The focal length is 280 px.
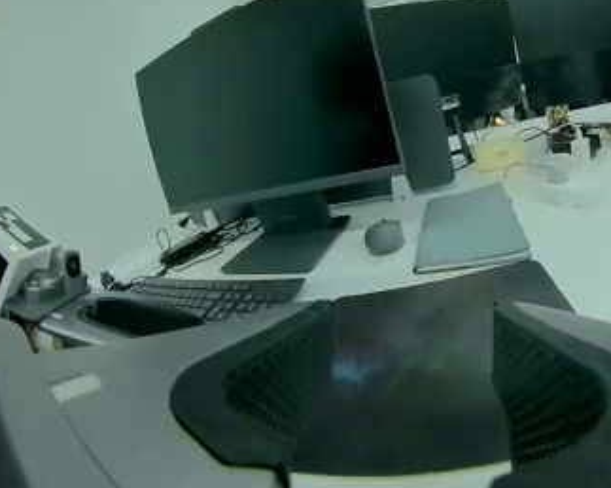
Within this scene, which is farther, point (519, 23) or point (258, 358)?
point (519, 23)

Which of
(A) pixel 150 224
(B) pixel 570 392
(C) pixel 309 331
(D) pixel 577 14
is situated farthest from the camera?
(A) pixel 150 224

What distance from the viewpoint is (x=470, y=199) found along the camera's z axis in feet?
1.405

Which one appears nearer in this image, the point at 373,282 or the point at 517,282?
the point at 517,282

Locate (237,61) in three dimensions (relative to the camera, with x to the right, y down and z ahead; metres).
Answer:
(-0.128, -0.283, 0.418)

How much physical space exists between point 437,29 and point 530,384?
83.0cm

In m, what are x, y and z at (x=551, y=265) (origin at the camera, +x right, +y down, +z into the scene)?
(0.260, 0.041, 0.241)

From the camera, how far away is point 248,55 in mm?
403

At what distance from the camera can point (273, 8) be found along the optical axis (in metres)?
0.348

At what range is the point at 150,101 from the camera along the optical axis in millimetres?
570

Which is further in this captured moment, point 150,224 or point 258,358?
point 150,224

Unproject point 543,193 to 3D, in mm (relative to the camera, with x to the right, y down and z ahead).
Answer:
(373, -62, 344)

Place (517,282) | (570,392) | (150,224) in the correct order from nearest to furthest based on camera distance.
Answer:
(570,392)
(517,282)
(150,224)

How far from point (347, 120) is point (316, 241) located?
0.788ft

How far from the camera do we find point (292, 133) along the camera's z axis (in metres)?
0.423

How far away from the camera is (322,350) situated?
0.340ft

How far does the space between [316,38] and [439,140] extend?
31.1 centimetres

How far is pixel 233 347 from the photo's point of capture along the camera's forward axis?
72 mm

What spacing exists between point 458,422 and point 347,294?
21.7 centimetres

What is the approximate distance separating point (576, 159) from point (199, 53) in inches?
27.44

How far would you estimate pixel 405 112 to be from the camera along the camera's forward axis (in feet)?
1.612

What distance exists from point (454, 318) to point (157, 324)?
0.273 metres

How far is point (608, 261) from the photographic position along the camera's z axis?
0.195 metres
